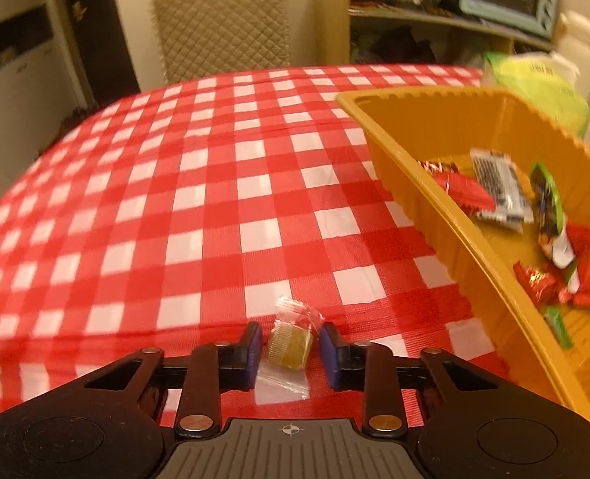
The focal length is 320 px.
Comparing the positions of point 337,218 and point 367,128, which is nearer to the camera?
point 367,128

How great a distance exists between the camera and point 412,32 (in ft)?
3.323

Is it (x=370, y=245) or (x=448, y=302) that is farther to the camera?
(x=370, y=245)

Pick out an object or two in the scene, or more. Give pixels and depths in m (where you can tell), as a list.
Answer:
- orange basket (484, 251): 0.122 m
- clear-wrapped sweet (288, 344)

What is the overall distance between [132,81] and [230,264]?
3010 mm

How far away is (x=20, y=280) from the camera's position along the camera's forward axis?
209mm

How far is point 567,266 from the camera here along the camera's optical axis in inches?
6.32

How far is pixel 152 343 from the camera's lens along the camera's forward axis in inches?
6.69

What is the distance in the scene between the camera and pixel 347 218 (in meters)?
0.232

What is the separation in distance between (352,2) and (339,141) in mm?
786

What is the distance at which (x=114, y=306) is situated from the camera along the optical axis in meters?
0.189

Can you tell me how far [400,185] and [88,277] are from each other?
23.9cm

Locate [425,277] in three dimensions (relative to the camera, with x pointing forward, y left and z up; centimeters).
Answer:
(19.1, -8.3, -2.4)

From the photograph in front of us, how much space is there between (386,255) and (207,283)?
118mm

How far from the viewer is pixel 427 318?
0.563 ft

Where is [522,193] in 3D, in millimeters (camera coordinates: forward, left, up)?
(209, -182, 39)

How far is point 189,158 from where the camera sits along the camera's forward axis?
0.301 metres

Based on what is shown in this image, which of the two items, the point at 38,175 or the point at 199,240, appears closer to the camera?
the point at 199,240
